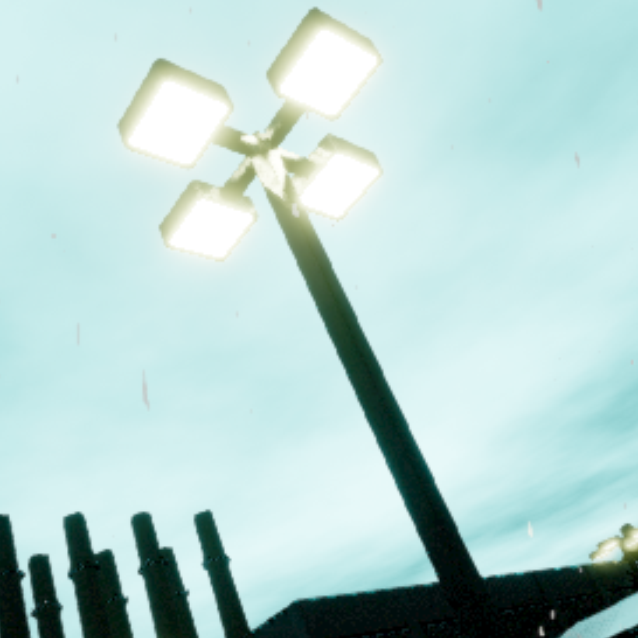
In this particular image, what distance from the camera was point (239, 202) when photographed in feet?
23.1

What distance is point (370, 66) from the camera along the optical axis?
6256 mm

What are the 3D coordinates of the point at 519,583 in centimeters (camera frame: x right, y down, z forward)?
(1452, 1931, 5376)

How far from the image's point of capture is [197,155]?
6303 millimetres

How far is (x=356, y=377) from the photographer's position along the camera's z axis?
528 cm

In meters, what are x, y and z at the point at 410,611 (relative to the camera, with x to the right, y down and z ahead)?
(5.43, 17.74, 44.26)

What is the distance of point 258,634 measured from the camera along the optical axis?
1625 inches

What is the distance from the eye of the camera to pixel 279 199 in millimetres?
6231

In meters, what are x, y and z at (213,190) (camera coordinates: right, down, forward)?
(-0.97, -1.15, 6.87)

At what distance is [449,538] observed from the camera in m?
4.55

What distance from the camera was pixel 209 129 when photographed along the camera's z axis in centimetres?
615

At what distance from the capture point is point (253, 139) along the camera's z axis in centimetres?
655
